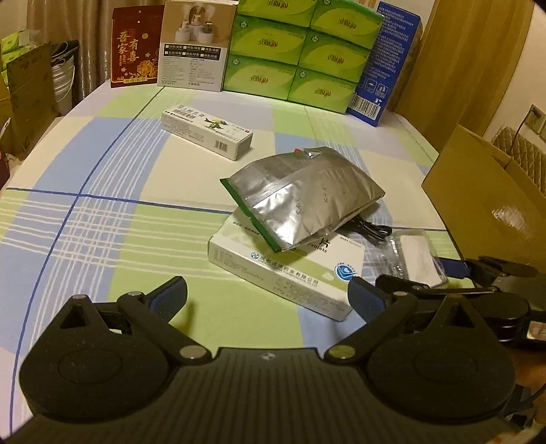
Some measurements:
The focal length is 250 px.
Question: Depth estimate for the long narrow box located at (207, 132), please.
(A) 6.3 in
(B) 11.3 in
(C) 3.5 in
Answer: B

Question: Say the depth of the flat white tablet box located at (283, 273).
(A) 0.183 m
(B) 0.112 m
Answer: A

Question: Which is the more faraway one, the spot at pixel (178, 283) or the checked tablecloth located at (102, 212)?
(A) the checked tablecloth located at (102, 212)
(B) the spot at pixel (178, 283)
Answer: A

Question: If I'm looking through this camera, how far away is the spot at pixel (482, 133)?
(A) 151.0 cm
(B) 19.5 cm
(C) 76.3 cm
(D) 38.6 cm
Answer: C

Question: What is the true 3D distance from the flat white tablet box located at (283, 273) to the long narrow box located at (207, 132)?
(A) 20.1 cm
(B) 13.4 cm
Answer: A

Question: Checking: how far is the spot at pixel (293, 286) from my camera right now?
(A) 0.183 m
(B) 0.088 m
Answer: A

